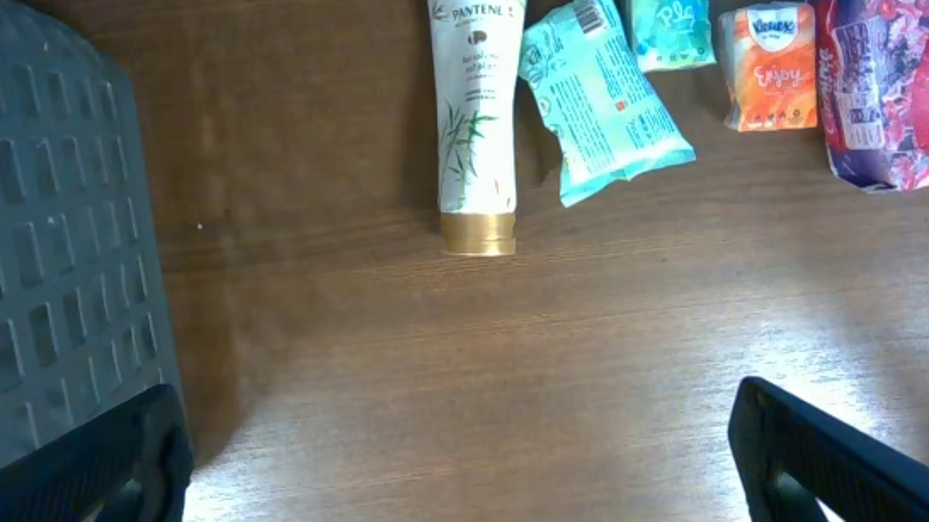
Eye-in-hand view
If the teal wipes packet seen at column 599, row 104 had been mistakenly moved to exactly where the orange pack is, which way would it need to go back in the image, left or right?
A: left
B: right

A: left

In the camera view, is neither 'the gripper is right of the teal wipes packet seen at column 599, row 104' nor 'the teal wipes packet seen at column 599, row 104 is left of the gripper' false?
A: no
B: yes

A: no

